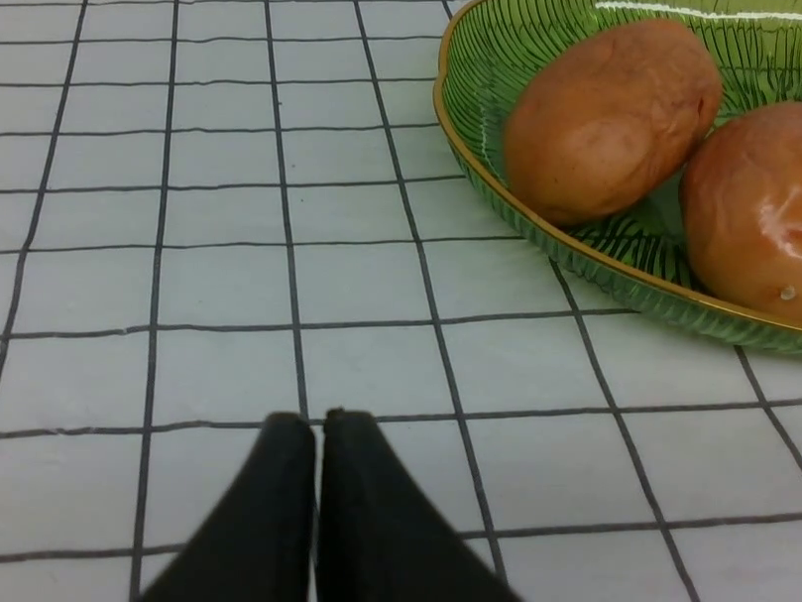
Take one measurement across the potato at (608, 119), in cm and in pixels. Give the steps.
Real size ≈ 5.8 cm
Opposite edges: (557, 56), (660, 184)
Size in the image = sqrt((660 - 557)^2 + (184 - 56)^2) = 164 px
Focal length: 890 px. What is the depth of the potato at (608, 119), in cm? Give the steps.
Distance = focal length * real size / size in the image = 890 * 5.8 / 164 = 31.5 cm
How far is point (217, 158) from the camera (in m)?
0.372
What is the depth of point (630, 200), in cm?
31.0
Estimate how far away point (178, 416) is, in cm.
27.4
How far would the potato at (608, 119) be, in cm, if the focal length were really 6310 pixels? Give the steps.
Distance = focal length * real size / size in the image = 6310 * 5.8 / 164 = 223.2 cm
